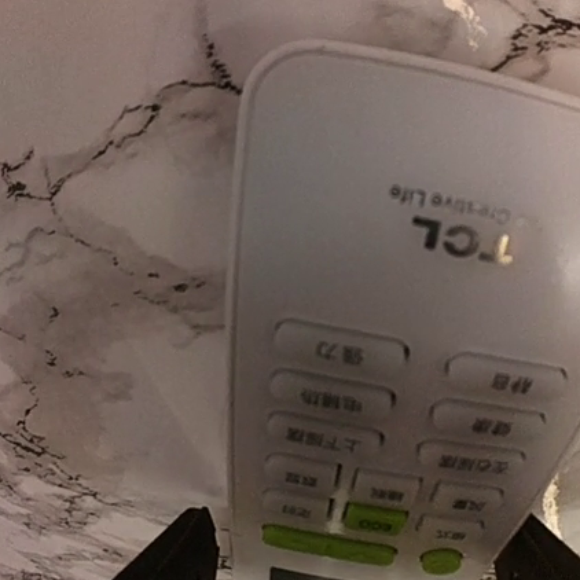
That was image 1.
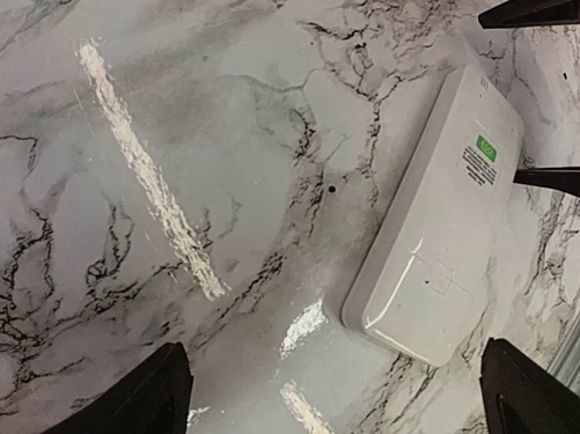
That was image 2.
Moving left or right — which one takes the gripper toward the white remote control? Right.
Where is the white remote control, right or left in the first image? Right.
